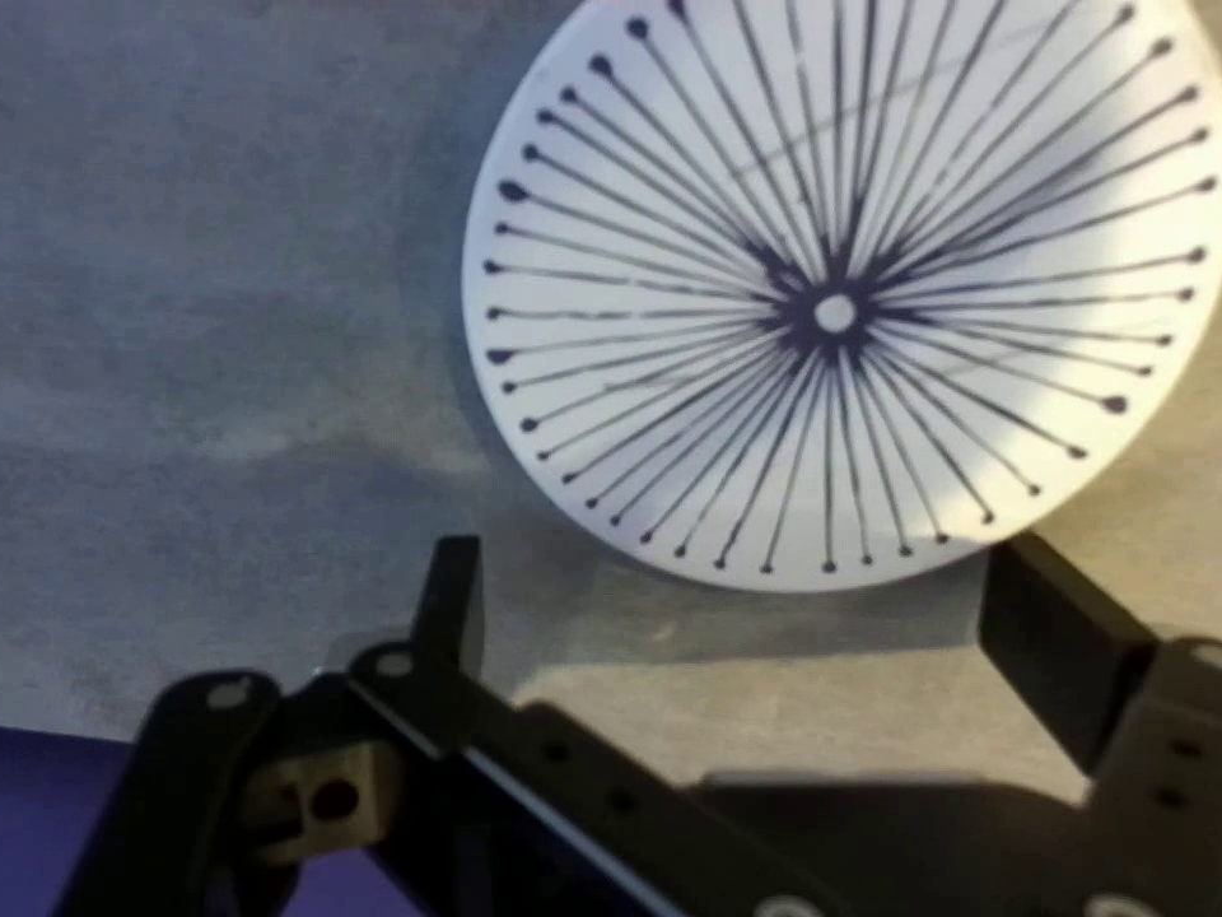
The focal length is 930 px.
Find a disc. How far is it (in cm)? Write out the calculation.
Pixel: (854, 214)
Edge pixels: (463, 295), (1217, 295)
Size in pixels = 1217 - 463 = 754 px
Real size: about 10.4 cm
Distance from the camera = focal length * real size / size in pixels = 930 * 10.4 / 754 = 12.8 cm
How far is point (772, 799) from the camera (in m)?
0.10
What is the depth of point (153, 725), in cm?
10.3
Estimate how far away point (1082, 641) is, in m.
0.13
